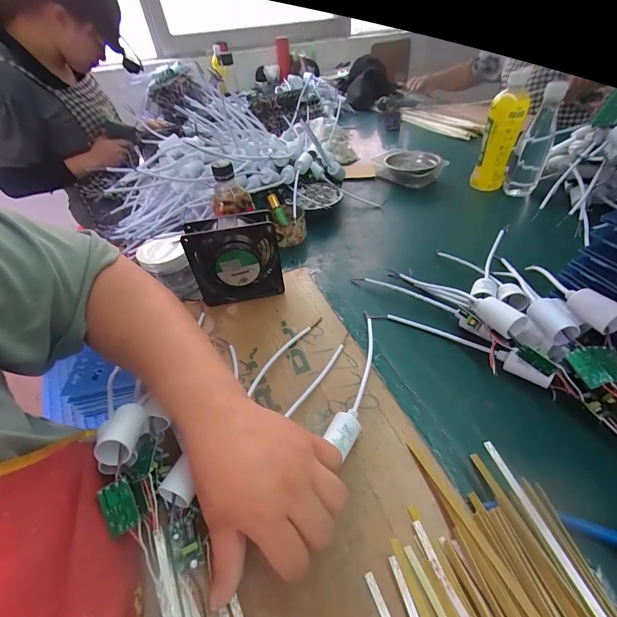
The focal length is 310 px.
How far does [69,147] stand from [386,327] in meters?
1.04

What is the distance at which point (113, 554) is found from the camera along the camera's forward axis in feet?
0.71

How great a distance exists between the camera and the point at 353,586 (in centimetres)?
23.0

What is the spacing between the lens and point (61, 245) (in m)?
0.28

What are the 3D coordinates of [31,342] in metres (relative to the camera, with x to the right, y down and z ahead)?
(-0.227, 0.028, 0.253)

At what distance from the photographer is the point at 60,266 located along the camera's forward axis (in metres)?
0.27

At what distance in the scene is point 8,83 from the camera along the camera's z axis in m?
0.76

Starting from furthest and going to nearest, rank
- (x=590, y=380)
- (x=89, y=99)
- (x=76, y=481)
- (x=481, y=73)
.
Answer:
1. (x=481, y=73)
2. (x=89, y=99)
3. (x=590, y=380)
4. (x=76, y=481)

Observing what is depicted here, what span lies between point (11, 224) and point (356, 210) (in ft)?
1.77

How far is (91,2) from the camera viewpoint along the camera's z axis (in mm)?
804

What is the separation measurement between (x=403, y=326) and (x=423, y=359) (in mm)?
57

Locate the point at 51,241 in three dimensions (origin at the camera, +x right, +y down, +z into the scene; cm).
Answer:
(-22.6, -5.9, 27.2)

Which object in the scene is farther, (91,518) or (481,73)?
(481,73)

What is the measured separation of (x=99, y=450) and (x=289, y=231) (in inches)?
16.10

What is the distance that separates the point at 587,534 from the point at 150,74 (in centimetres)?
163.6

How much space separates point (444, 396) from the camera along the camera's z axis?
337mm

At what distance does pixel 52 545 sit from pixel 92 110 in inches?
43.94

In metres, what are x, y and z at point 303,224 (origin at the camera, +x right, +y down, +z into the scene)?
(-0.010, -0.149, 0.552)

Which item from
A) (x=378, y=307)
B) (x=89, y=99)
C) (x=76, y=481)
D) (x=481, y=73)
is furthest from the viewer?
(x=481, y=73)

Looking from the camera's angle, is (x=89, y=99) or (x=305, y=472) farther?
(x=89, y=99)

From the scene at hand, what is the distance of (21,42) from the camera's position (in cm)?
80.9

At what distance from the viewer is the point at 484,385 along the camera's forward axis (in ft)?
1.11

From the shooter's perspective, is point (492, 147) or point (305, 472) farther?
point (492, 147)
